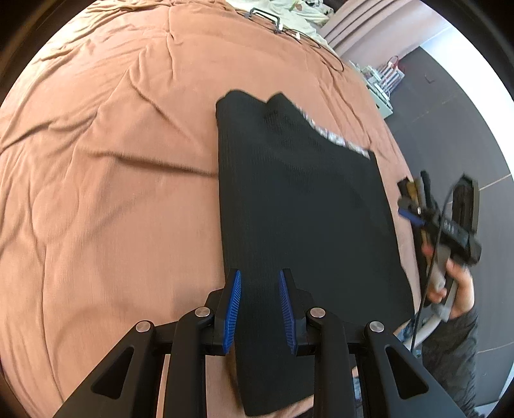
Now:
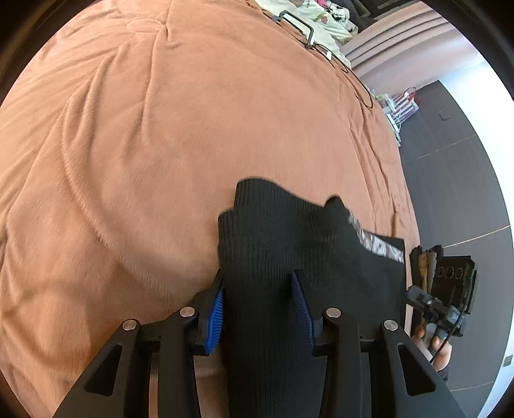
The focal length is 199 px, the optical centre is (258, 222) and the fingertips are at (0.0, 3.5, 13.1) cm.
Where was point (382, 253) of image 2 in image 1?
[341, 144]
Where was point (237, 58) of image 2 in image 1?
[222, 47]
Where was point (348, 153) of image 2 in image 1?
[315, 101]
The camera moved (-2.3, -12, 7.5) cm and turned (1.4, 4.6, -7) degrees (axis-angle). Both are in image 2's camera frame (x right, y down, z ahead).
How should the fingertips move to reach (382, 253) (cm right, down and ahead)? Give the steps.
In image 1: (341, 144)
Lens distortion: too large to triangulate
Depth ~ 18.6 cm
Right of the camera ~ 13.7 cm
Down from the camera ~ 3.4 cm
Offset = (right, down, depth) - fingertips = (13.7, 3.4, 18.6) - (0.0, 3.5, 13.1) = (13.7, -0.1, 5.5) cm
Would the fingertips close on that exact spot? no
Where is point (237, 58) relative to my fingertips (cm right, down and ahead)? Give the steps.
In image 1: (222, 47)
Lens distortion: too large to triangulate
Depth ~ 15.8 cm
Right of the camera ~ -2.2 cm
Down from the camera ~ -17.6 cm
Offset = (right, down, depth) - fingertips = (-2.2, -17.6, 15.8) - (0.0, 3.5, 13.1) = (-2.2, -21.1, 2.7) cm
Would the fingertips close on that exact spot? no
